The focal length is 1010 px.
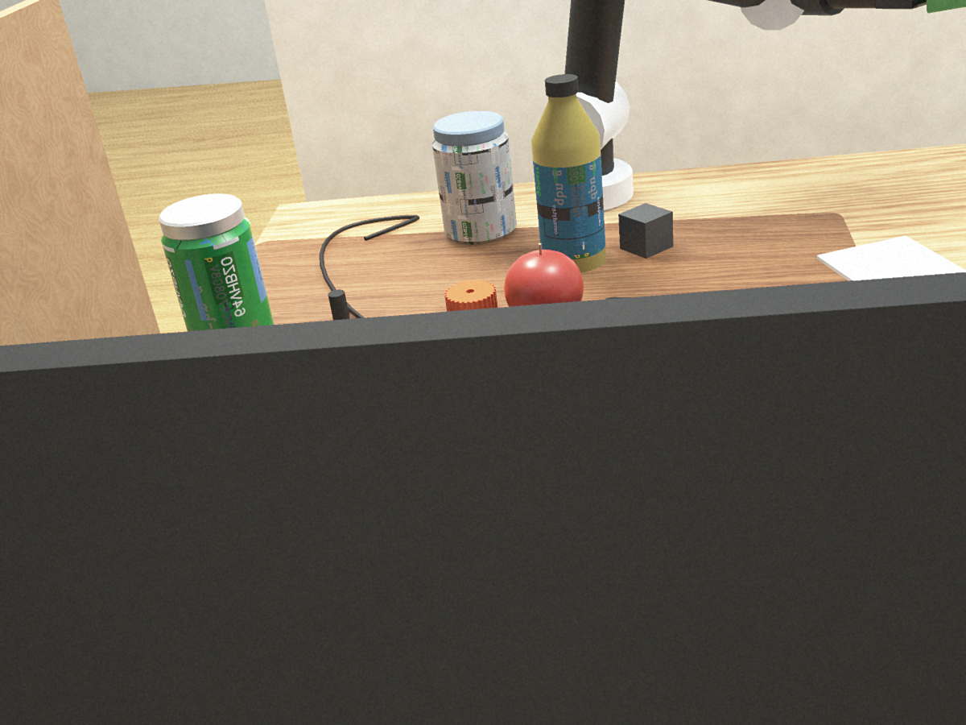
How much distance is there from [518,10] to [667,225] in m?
0.445

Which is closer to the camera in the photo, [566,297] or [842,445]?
[842,445]

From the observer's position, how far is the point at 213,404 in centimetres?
34.9

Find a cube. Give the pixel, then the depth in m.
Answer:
(646, 230), 0.976 m

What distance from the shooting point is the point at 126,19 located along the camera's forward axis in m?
4.498

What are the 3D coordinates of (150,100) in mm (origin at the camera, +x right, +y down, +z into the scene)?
(-1464, -1155, 4444)

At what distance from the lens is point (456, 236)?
1.065 m

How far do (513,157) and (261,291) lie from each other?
2.022 ft

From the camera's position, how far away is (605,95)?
1063 mm

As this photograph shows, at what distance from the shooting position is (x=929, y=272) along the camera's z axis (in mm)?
892

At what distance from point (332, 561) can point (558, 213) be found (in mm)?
622

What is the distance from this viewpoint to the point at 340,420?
350mm

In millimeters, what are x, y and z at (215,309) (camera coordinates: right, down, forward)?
(-218, -43, 823)

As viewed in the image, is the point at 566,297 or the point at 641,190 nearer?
the point at 566,297

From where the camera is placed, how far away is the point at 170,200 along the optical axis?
322.9cm

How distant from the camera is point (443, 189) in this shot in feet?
3.441

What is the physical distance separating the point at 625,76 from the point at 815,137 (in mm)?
268

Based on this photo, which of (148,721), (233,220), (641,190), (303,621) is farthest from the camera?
(641,190)
